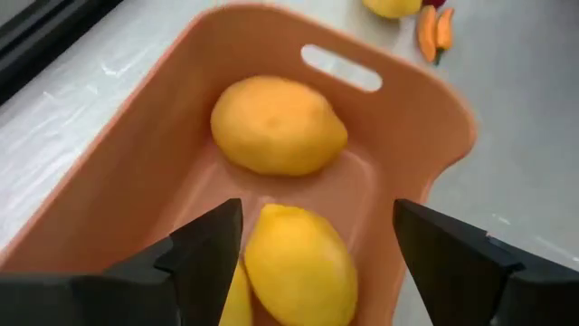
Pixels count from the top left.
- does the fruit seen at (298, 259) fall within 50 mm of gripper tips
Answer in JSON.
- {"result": true}
